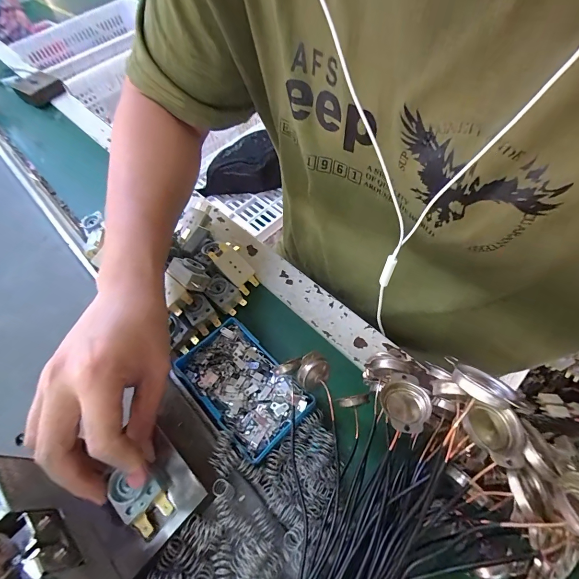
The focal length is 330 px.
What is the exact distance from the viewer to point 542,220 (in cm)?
18.9

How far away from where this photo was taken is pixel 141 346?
0.716 ft

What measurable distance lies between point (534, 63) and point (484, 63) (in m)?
0.021

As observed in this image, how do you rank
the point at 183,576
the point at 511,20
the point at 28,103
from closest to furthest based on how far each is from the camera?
the point at 511,20 < the point at 183,576 < the point at 28,103

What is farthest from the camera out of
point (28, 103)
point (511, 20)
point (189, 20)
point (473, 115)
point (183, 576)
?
point (28, 103)

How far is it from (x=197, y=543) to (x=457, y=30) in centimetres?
32.6

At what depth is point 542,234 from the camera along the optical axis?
0.193 metres

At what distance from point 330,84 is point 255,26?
0.258ft

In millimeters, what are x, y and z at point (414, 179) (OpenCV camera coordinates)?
(87, -77, 231)

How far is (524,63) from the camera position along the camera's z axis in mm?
156

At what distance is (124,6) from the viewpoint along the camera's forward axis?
59.74 inches

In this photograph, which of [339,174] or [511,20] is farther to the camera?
[339,174]

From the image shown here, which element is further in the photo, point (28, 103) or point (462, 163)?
point (28, 103)

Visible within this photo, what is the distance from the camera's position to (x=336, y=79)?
226 millimetres

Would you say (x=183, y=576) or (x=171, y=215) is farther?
(x=171, y=215)

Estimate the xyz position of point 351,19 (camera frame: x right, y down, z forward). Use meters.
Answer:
(0.036, -0.158, 0.195)

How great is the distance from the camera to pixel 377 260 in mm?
322

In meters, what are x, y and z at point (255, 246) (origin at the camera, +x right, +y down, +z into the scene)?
(-0.040, -0.051, 0.394)

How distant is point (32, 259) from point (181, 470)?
0.327 metres

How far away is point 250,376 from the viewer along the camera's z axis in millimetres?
299

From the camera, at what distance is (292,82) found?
24.5 centimetres

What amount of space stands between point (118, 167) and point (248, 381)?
23.3cm

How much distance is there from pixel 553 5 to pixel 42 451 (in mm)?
327
